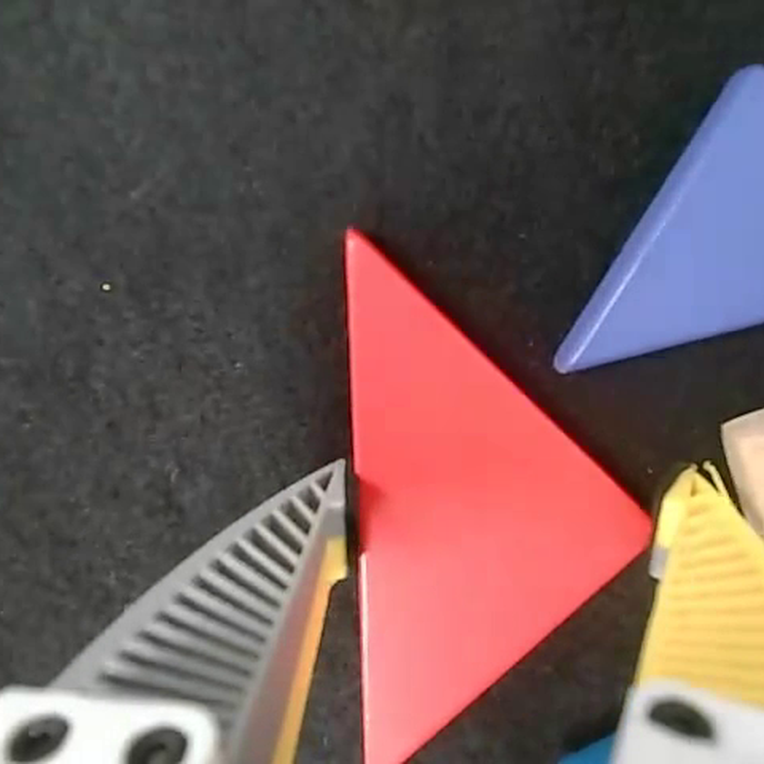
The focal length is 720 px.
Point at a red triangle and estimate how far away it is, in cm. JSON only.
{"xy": [451, 557], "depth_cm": 11.2}
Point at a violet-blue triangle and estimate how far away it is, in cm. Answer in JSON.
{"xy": [761, 223], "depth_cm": 9.7}
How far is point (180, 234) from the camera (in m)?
0.10
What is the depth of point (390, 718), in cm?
12.0
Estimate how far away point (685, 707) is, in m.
0.07
